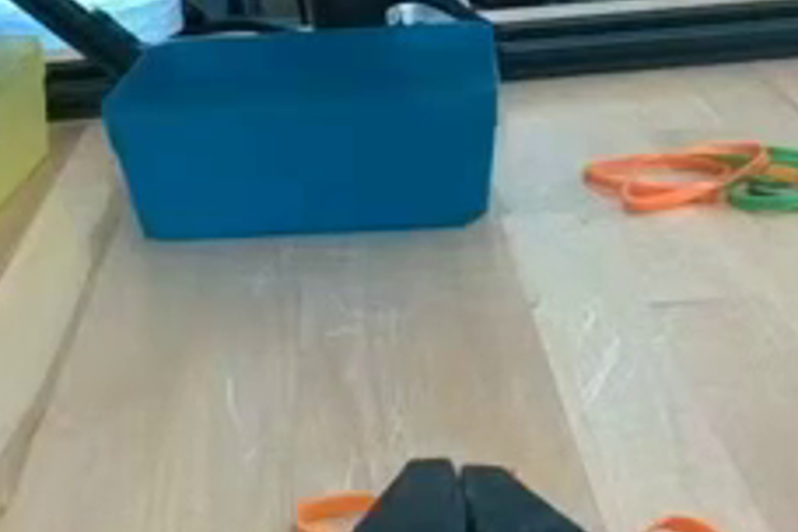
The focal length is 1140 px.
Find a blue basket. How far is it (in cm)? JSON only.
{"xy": [302, 131], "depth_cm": 51.0}
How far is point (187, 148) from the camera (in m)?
0.52
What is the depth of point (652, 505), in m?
0.34
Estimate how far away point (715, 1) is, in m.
0.80
